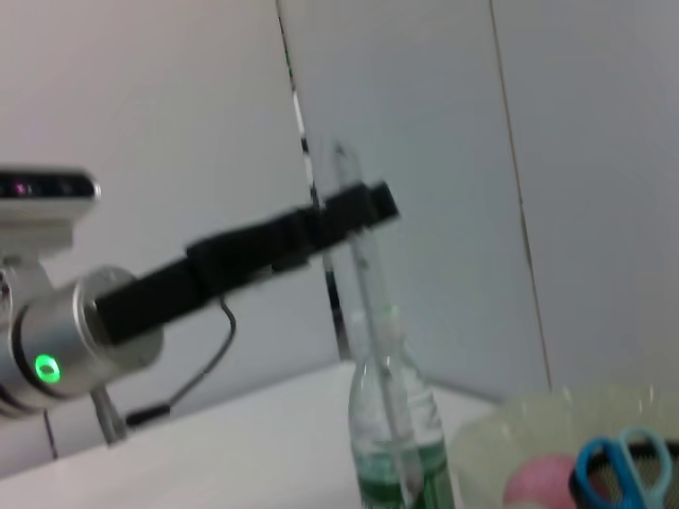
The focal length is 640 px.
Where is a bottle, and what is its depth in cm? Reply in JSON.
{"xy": [368, 426], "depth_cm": 39.8}
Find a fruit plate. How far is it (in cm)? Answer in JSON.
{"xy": [534, 426], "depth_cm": 53.6}
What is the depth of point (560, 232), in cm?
58.2
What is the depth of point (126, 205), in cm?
84.5
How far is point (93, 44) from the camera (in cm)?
82.1
